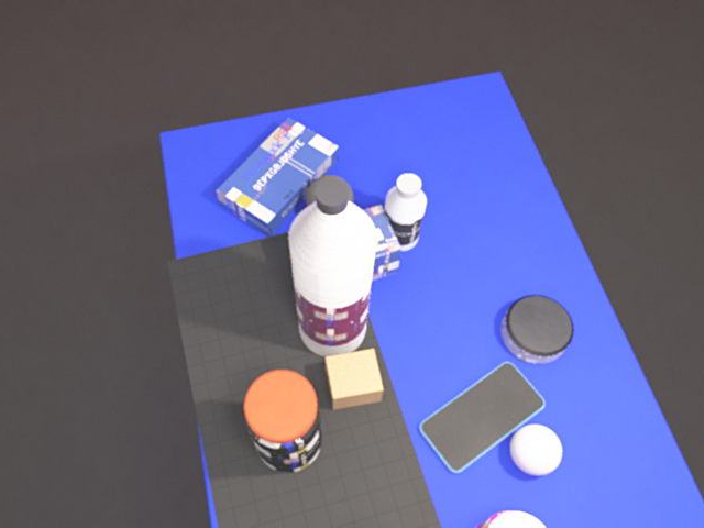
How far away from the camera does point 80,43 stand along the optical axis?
2396 mm

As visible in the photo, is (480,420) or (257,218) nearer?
(480,420)

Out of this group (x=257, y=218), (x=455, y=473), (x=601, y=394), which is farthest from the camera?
(x=257, y=218)

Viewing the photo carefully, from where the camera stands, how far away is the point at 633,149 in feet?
7.262

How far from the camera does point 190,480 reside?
1.672 metres

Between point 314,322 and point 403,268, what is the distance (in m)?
0.200

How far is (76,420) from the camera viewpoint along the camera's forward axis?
1734mm

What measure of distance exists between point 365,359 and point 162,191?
1.485 meters

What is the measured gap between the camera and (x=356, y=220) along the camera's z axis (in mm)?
624

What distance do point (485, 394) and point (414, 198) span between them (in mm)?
259

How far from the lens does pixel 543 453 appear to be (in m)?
0.739

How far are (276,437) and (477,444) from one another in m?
0.272

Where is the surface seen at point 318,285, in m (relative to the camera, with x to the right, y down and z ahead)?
(-0.034, 0.022, 0.662)

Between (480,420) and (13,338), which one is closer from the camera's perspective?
(480,420)

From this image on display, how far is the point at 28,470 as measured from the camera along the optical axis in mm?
1670

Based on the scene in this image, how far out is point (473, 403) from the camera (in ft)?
2.664

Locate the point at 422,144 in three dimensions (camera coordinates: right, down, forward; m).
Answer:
(0.109, -0.183, 1.010)
